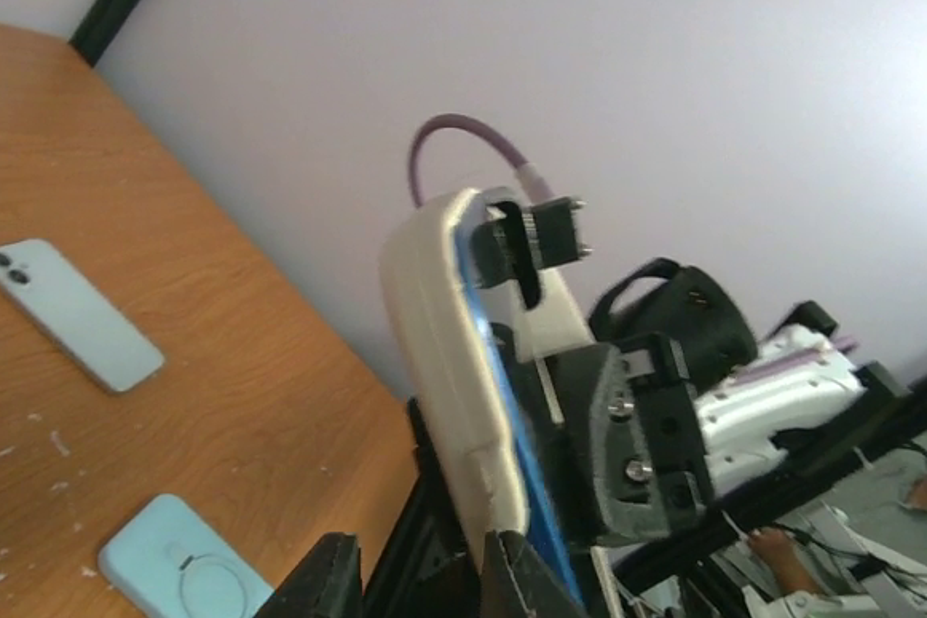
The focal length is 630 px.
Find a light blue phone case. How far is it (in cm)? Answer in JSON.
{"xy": [169, 564], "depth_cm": 40.1}
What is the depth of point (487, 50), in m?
0.715
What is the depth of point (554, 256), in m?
0.223
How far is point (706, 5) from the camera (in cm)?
65.0
